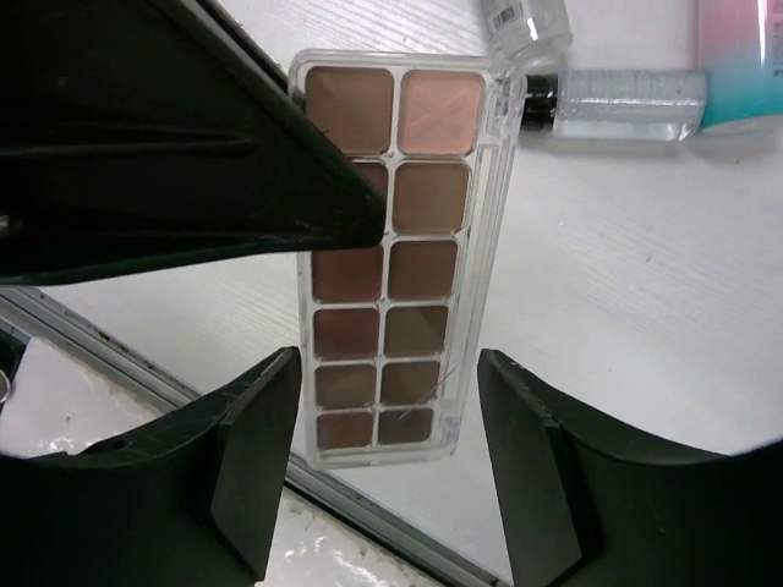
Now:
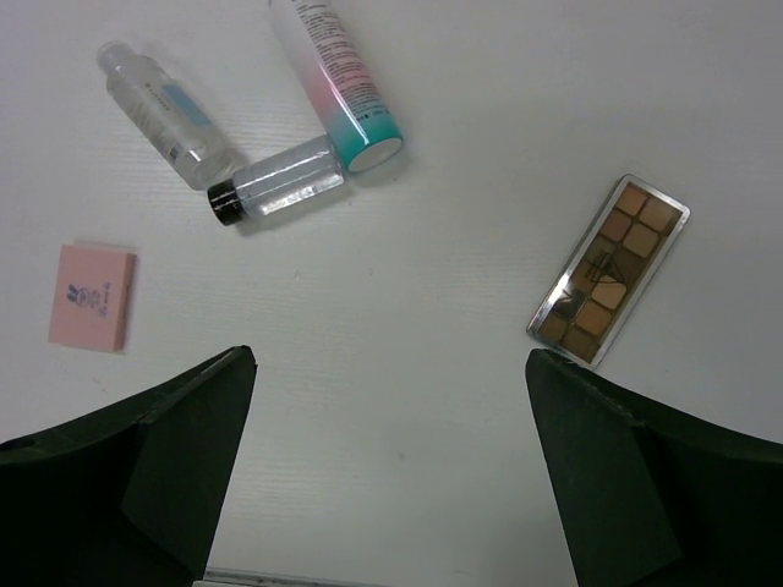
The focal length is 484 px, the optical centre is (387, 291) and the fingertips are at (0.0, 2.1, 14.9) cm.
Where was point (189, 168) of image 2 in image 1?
[517, 41]
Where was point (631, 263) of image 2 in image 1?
out of view
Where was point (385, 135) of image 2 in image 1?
out of view
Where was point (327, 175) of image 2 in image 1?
[663, 121]
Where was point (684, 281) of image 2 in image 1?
out of view
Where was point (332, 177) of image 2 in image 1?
[665, 126]
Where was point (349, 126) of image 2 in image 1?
[748, 79]
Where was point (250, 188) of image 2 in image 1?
[581, 105]
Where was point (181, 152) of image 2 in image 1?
[519, 18]
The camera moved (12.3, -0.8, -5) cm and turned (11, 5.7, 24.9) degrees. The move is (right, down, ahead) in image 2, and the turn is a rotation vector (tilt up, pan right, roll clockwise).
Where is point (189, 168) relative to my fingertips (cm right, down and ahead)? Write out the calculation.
Same point in image 1: (517, 41)
Lens distortion: small
Without the rotation = (517, 41) rotated by (-11, -5.7, -24.9) degrees = (373, 131)
Shift in x = 373 − 189 = 184 px
Pixels from centre = 373 − 387 = -14 px
Depth = (focal length × move right − pixels from centre × move ahead) / shift = (484 × 12.3 − (-14) × (-5)) / 184 = (5953.2 − 70) / 184 = 5883.2 / 184 = 32.0 cm
Right of the camera = (x − centre x) × depth / focal length = (189 − 387) × 32.0 / 484 = -13.1 cm
Down from the camera = (y − centre y) × depth / focal length = (168 − 291) × 32.0 / 484 = -8.1 cm
Offset = (right, down, depth) − fingertips = (-13.1, -8.1, 32.0) − (0.0, 2.1, 14.9) = (-13.1, -10.2, 17.1) cm
Between the fingers? no
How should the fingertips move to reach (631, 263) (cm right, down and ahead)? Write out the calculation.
Same point in image 1: out of view, so can't triangulate
Depth ≈ 32.2 cm
Right of the camera ≈ 16.4 cm
Down from the camera ≈ -1.9 cm
Offset = (right, down, depth) − fingertips = (16.4, -1.9, 32.2) − (0.0, 2.1, 14.9) = (16.4, -4.0, 17.3) cm
Between the fingers? no
